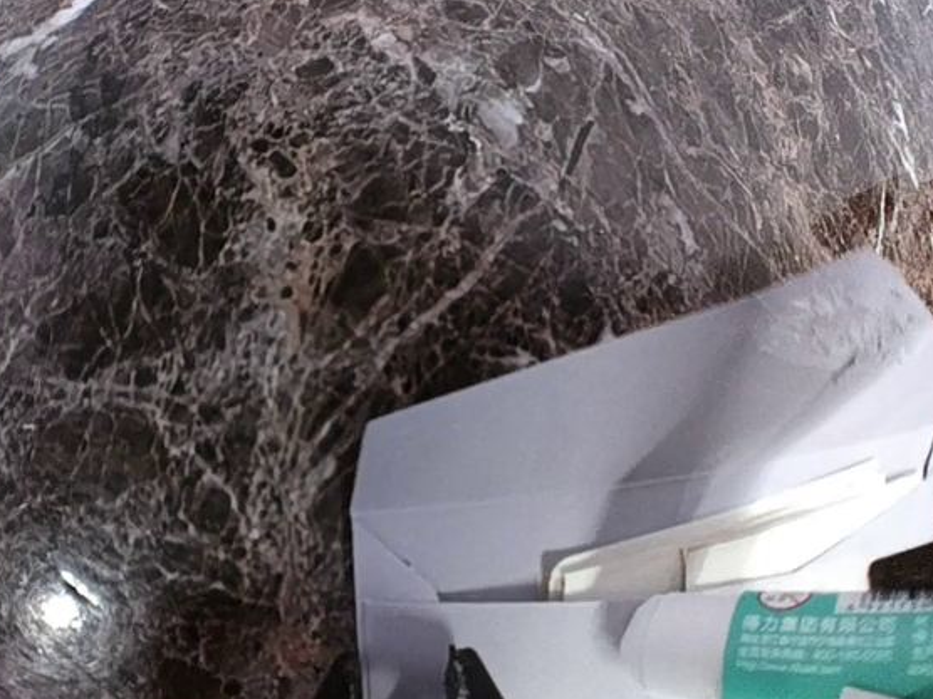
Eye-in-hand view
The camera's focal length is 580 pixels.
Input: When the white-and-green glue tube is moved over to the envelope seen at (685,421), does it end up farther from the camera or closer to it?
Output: farther
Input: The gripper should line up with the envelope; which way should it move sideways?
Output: right
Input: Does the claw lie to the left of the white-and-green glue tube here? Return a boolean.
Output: true
